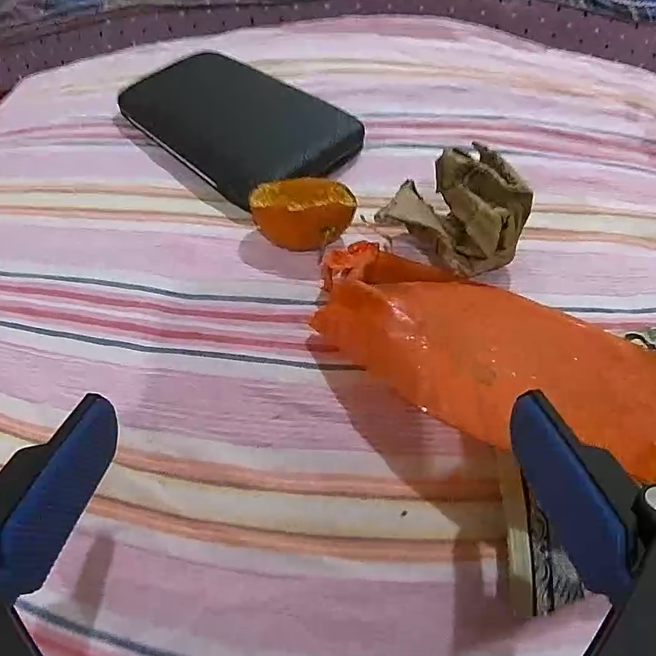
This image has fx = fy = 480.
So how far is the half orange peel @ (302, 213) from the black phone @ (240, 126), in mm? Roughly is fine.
86 mm
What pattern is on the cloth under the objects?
Stripes
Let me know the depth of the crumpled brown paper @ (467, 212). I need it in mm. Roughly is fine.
170 mm
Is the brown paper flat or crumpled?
The brown paper is crumpled.
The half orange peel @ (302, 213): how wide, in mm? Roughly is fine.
43 mm
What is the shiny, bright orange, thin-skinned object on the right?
An orange plastic bag
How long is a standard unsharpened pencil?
A standard unsharpened pencil is about 19 cm long.
